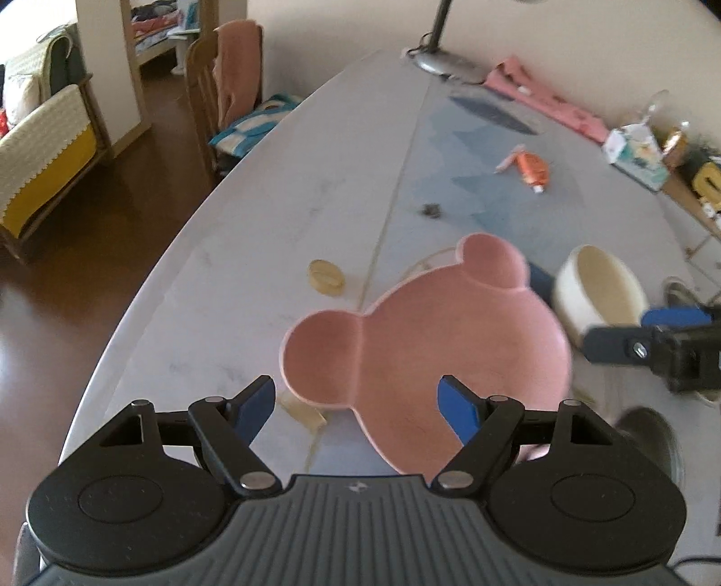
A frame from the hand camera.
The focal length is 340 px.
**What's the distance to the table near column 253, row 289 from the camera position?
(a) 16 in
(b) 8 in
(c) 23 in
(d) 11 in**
d

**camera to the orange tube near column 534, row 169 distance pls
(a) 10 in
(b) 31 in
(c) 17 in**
c

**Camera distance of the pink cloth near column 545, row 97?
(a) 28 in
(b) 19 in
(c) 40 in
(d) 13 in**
a

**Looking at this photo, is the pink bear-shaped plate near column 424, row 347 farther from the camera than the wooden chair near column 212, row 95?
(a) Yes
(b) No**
b

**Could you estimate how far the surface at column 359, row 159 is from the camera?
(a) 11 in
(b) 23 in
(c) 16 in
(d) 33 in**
c

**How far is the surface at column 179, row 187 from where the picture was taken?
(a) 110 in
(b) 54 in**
b

